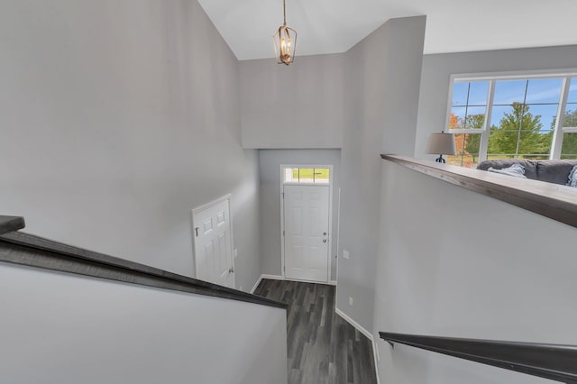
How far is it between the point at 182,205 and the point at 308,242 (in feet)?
9.90

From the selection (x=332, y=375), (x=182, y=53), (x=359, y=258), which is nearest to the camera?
(x=182, y=53)

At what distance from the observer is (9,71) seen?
1.19 m

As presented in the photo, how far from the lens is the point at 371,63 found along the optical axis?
123 inches

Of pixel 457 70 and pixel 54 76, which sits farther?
pixel 457 70

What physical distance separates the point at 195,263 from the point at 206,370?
186 centimetres

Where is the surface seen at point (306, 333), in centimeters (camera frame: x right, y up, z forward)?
(27, -222, 372)

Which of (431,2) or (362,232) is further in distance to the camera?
(362,232)

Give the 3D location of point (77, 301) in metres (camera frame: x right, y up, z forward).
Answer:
(-0.53, -0.27, 0.60)

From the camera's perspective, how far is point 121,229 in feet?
5.94

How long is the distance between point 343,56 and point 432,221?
3.17 metres

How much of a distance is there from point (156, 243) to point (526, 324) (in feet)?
7.92

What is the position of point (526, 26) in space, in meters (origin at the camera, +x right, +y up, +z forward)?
(2.95, 2.06, 2.96)

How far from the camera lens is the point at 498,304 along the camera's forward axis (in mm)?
779

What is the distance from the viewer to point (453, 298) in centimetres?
108

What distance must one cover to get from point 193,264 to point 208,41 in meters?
2.78

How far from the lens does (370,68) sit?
10.4 ft

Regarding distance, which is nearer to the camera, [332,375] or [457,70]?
[332,375]

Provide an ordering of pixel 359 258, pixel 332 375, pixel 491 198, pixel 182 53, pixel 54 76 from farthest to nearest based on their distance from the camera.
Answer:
pixel 359 258 > pixel 332 375 > pixel 182 53 > pixel 54 76 > pixel 491 198

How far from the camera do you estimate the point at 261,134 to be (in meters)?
4.07

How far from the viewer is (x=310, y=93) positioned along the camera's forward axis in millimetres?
3816

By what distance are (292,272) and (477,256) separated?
4538mm

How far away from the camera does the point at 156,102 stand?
217 centimetres
